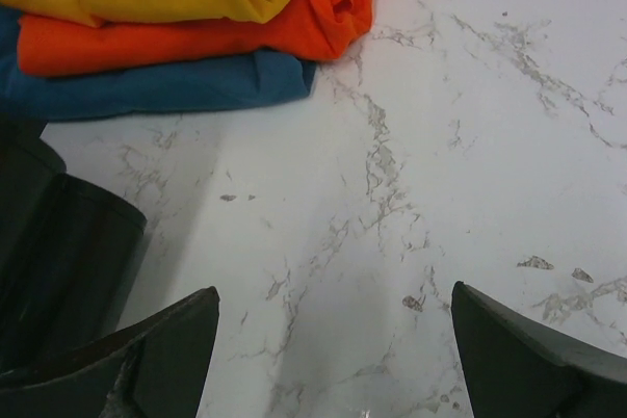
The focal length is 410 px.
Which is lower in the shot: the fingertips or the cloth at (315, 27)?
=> the fingertips
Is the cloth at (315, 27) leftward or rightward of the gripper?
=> left
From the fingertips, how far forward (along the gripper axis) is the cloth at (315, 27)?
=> 0.180 m
